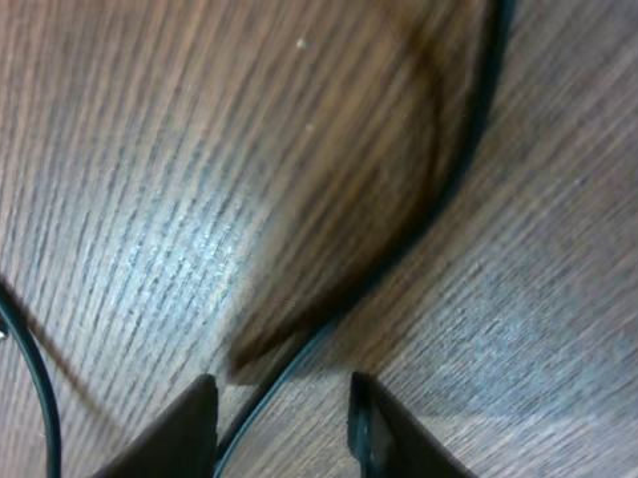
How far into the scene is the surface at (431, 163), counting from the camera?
73 mm.
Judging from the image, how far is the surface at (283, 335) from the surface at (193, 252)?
26 mm.
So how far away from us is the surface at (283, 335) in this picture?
94 mm.
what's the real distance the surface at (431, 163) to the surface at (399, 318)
32 mm.
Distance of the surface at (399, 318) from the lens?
88 mm.
